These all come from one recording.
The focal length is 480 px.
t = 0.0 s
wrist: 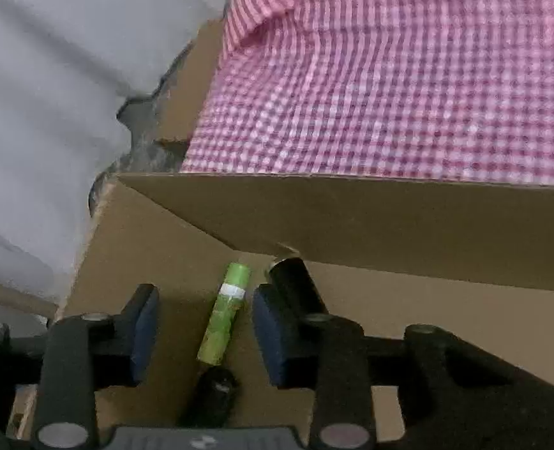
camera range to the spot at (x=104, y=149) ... 47 in
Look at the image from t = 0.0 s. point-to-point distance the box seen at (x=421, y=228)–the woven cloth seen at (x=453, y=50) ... 6 in
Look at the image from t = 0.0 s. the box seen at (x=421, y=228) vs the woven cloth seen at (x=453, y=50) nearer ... the box
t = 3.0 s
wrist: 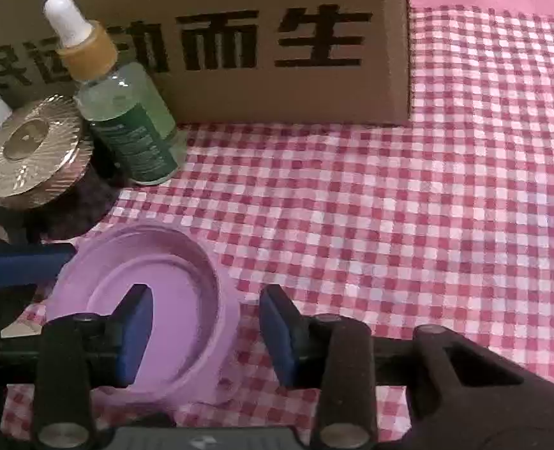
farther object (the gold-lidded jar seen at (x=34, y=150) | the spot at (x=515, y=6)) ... the spot at (x=515, y=6)
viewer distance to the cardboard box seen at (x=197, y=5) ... 6 in
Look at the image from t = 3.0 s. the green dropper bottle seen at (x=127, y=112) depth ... 7 in
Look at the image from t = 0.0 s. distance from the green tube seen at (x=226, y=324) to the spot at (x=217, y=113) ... 7 in
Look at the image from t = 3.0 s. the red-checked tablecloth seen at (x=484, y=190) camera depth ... 7 in
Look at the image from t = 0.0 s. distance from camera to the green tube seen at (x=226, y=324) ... 12 in
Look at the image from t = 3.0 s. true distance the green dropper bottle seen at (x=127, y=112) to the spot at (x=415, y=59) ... 6 in
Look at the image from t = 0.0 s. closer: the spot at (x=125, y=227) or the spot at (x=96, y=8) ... the spot at (x=125, y=227)
